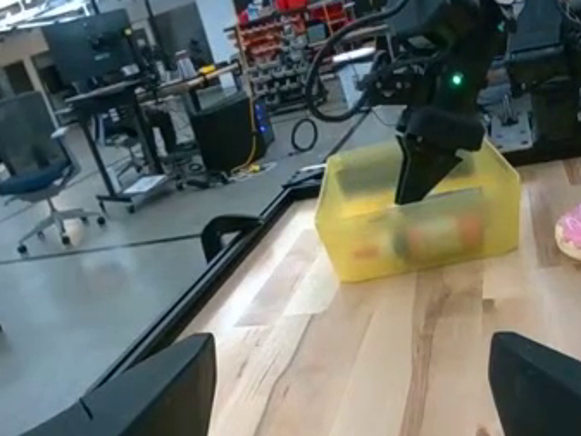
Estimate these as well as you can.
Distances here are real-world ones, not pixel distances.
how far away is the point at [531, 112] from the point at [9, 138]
~4.51 metres
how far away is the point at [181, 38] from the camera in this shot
~5.47 metres
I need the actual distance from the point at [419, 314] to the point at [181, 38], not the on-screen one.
~5.46 metres
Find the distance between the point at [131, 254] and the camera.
~3.72 metres
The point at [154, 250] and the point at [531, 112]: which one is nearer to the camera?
the point at [531, 112]
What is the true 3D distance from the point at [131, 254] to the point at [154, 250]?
~0.17 metres
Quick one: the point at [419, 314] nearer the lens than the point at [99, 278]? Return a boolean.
true
